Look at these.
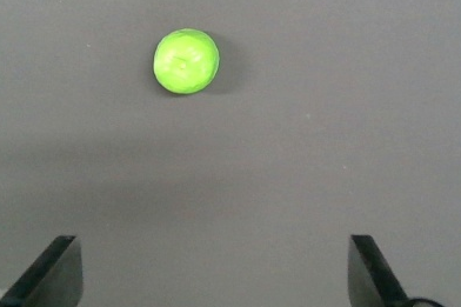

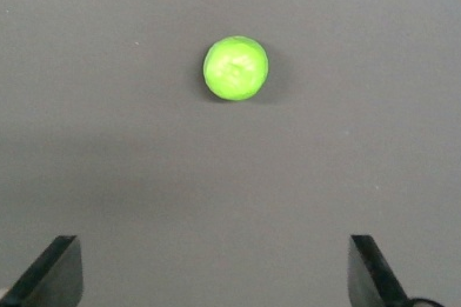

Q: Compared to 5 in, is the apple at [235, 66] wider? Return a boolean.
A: false
